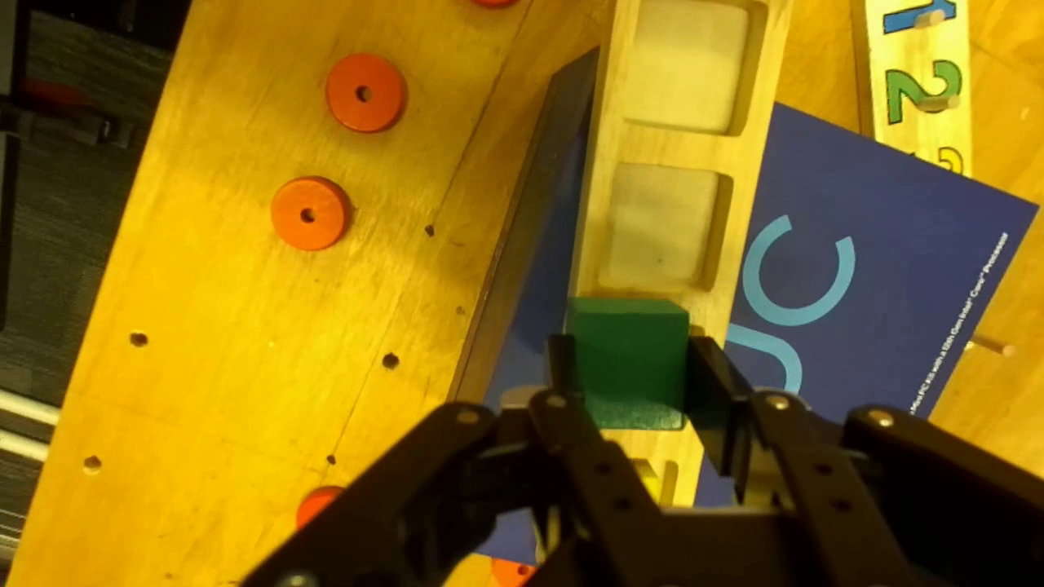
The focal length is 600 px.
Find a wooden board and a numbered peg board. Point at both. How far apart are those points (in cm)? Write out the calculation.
Wooden board: pixel (681, 146), depth: about 18.5 cm
Numbered peg board: pixel (922, 74), depth: about 31.2 cm
Difference across the image: about 17.3 cm
Depth difference = 31.2 - 18.5 = 12.7 cm
Total distance = sqrt(difference across the image^2 + depth difference^2) = sqrt(17.3^2 + 12.7^2) = 21.5 cm
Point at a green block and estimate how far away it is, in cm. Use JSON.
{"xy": [630, 363], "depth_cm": 16.4}
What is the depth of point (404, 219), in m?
0.32
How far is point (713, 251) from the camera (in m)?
0.20
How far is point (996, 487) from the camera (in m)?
0.10
